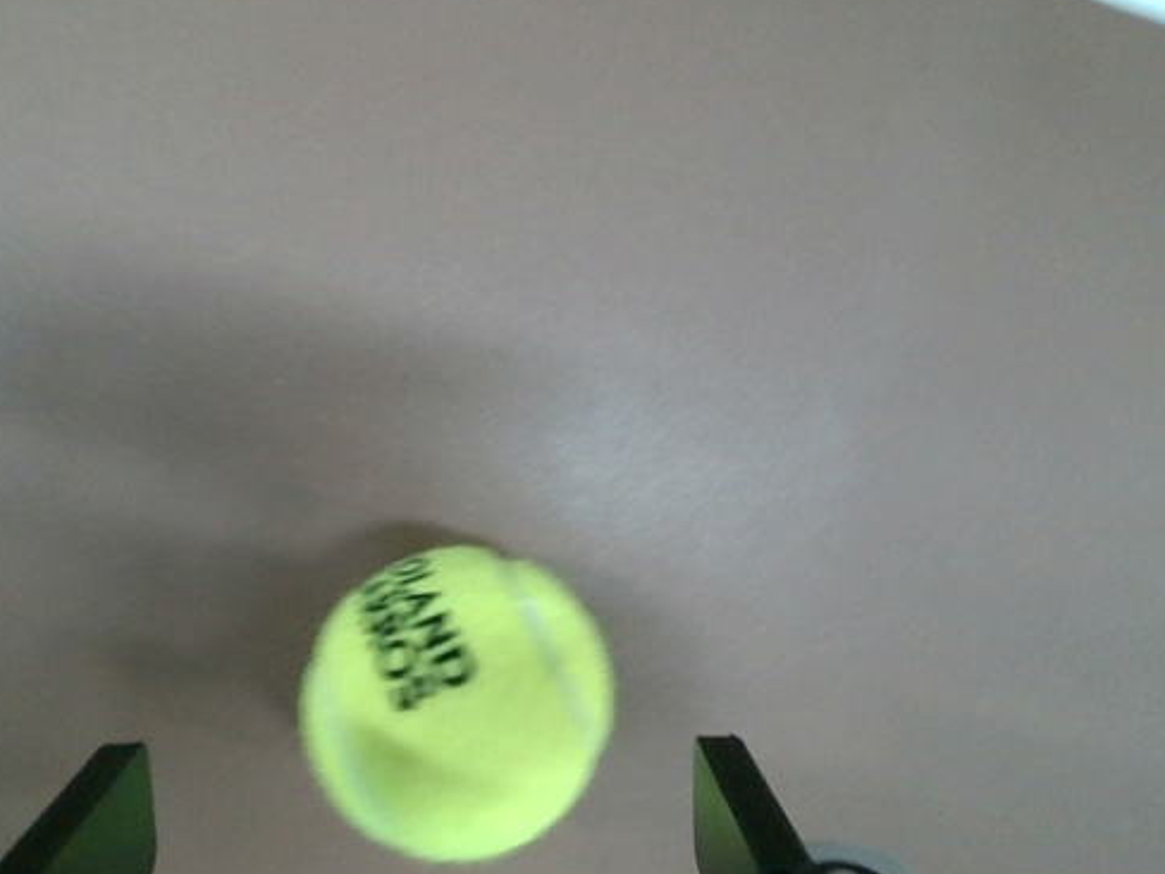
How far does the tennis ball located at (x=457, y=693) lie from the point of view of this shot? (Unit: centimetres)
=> 18.2
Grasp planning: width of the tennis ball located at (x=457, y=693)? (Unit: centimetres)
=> 6.4
